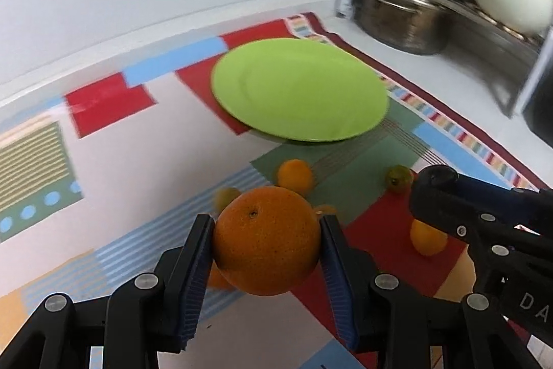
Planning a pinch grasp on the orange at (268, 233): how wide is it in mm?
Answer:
37
